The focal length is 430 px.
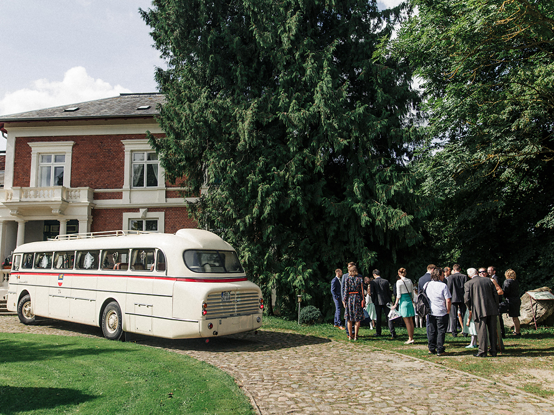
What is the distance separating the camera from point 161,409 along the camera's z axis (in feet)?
17.9

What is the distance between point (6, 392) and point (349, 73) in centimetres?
1362

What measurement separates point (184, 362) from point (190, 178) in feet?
29.5

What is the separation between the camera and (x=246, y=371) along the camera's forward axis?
788cm

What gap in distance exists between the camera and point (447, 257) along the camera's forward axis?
18.0 metres

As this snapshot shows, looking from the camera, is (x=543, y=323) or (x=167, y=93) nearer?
(x=543, y=323)

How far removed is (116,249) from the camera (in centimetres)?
1135

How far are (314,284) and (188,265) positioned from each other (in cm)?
561

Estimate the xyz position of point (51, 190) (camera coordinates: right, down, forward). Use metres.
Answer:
(-10.80, -0.84, 20.12)

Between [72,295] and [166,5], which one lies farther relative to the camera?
[166,5]

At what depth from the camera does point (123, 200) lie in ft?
68.9

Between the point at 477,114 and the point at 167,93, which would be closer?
the point at 477,114

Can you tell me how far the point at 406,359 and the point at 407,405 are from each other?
3.15 meters

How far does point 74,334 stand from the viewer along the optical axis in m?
12.2

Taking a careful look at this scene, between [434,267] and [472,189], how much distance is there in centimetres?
580

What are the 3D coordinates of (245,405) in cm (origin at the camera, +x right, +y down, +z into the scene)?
(-42, 265, 569)

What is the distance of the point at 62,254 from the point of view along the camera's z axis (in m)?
13.1

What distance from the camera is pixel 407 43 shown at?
1417 cm

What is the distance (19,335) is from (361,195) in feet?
35.4

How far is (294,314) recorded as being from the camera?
49.6 feet

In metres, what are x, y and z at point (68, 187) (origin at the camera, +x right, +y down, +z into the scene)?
(-10.31, -0.99, 20.79)
